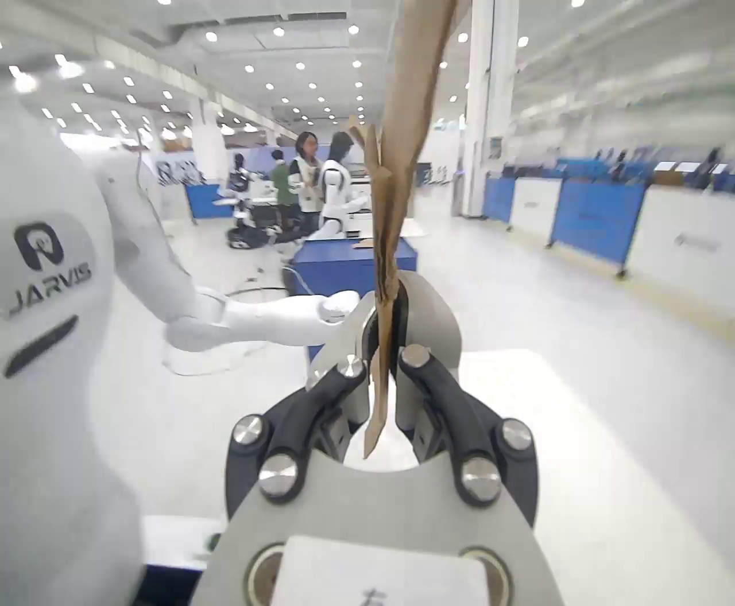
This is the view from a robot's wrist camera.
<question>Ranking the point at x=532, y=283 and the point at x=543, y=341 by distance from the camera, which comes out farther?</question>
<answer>The point at x=532, y=283 is the farther one.</answer>
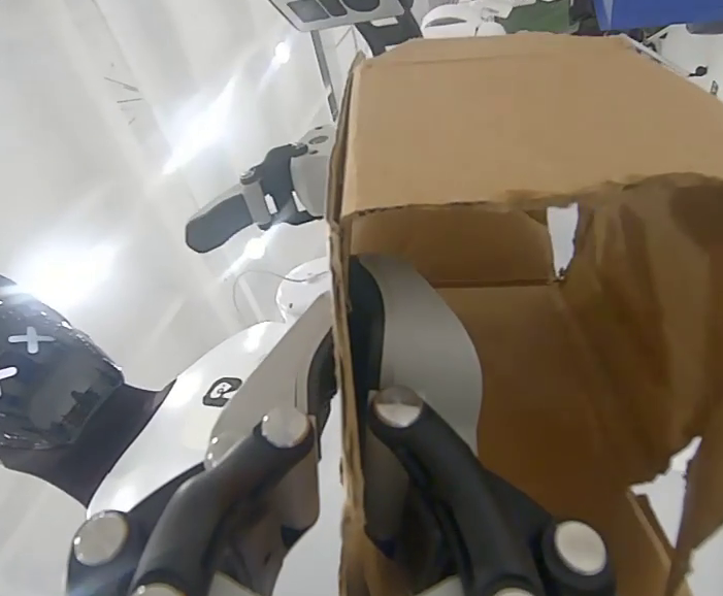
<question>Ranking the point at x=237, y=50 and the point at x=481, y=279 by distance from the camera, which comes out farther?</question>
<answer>The point at x=237, y=50 is the farther one.</answer>
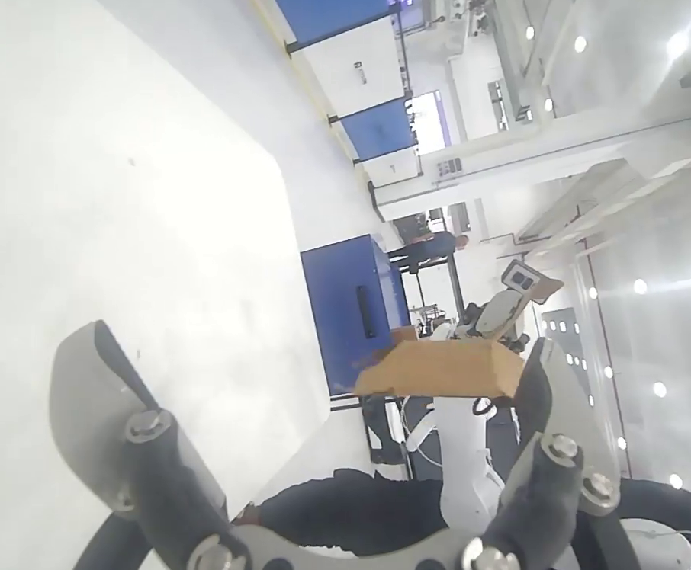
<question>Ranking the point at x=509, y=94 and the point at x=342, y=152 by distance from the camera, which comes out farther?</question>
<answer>The point at x=509, y=94 is the farther one.</answer>
